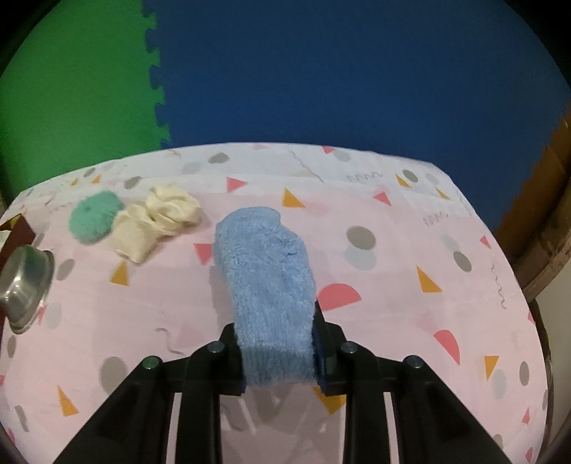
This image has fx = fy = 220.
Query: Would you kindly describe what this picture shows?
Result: A black gripper holds a fuzzy blue item over a table with a pale covering of colourful shapes, with a teal bundle, a cream bundle and a shiny metal object further back.
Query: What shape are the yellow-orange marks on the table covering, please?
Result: Mostly triangles.
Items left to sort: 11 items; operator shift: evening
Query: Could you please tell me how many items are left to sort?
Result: There are 11 items left to sort.
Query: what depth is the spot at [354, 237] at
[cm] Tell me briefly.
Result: Roughly 21.0 cm.
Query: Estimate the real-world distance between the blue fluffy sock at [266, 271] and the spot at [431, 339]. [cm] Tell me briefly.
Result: Around 15.2 cm, point to point.
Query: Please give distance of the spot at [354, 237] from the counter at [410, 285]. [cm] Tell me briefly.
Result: They're about 7.3 cm apart.
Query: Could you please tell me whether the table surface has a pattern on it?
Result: Yes, the table surface is patterned.
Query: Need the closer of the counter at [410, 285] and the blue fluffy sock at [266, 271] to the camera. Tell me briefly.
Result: The blue fluffy sock is closer.
